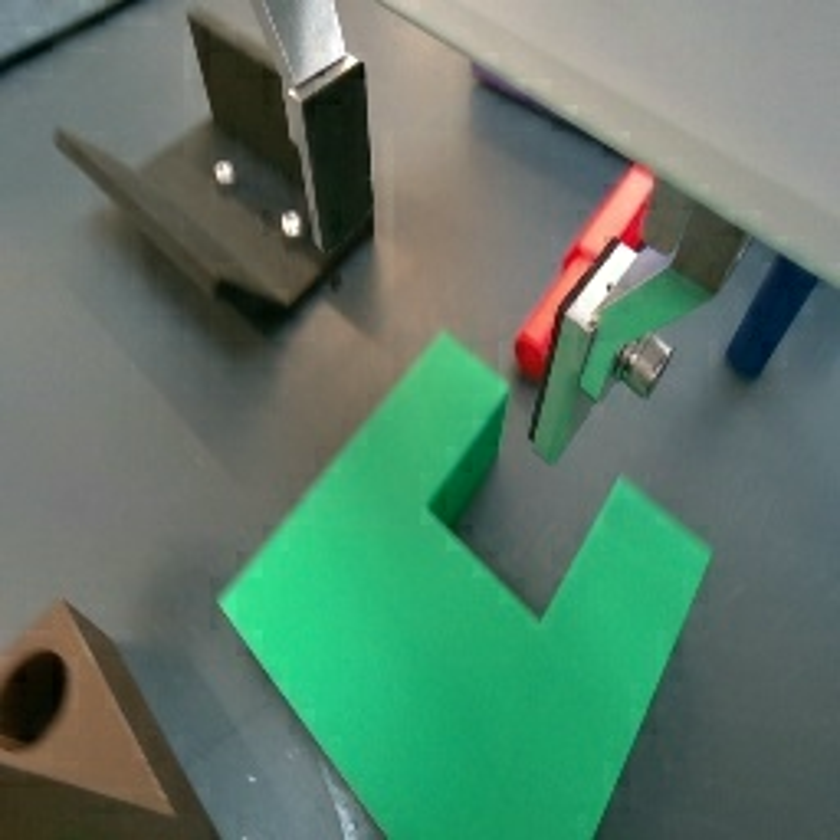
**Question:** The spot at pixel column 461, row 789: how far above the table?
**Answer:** The spot at pixel column 461, row 789 is 0.030 m above the table.

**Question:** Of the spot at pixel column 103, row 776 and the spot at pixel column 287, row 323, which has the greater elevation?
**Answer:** Of the spot at pixel column 103, row 776 and the spot at pixel column 287, row 323, the spot at pixel column 103, row 776 is higher.

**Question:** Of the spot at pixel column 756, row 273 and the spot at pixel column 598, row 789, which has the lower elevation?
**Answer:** Of the spot at pixel column 756, row 273 and the spot at pixel column 598, row 789, the spot at pixel column 756, row 273 is lower.

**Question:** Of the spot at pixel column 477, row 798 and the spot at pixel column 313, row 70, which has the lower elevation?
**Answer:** Of the spot at pixel column 477, row 798 and the spot at pixel column 313, row 70, the spot at pixel column 477, row 798 is lower.

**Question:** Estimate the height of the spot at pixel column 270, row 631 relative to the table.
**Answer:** Relative to the table, the height of the spot at pixel column 270, row 631 is 0.029 m.

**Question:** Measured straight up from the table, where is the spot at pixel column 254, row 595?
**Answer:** The spot at pixel column 254, row 595 is 0.029 m above the table.

